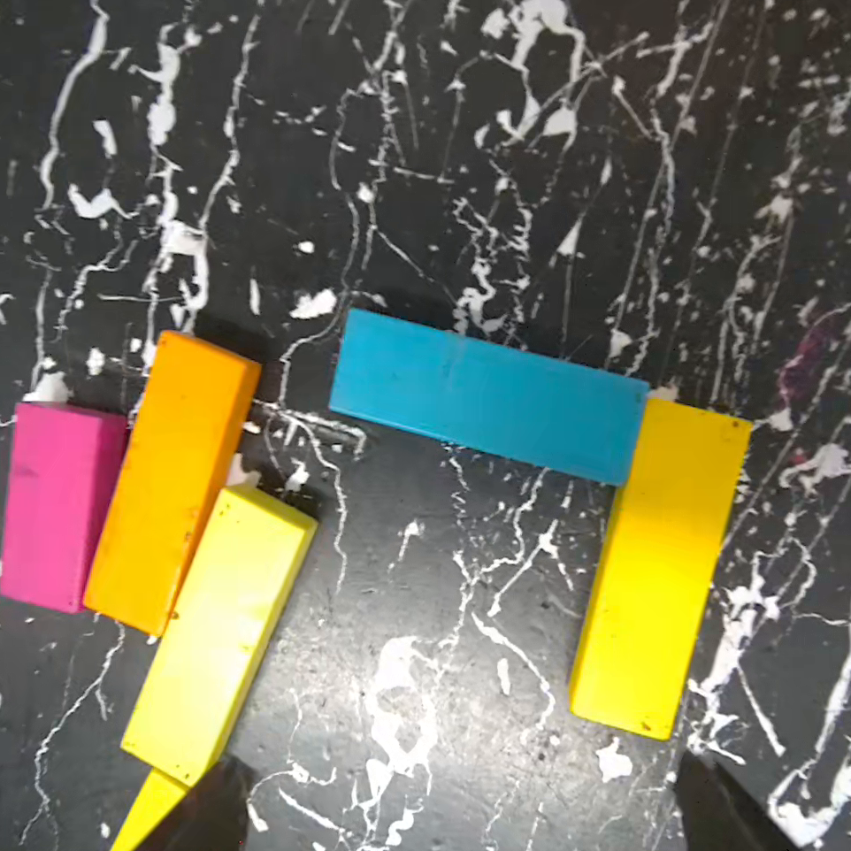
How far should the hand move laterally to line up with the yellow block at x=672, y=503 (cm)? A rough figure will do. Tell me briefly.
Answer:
6 centimeters to the right or so.
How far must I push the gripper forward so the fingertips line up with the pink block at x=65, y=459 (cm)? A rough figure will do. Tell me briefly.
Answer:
Around 10 centimeters forward.
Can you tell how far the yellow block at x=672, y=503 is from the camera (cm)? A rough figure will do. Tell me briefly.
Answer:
Depth: 17 centimeters.
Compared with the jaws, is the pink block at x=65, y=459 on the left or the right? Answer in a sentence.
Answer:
I'd say left.
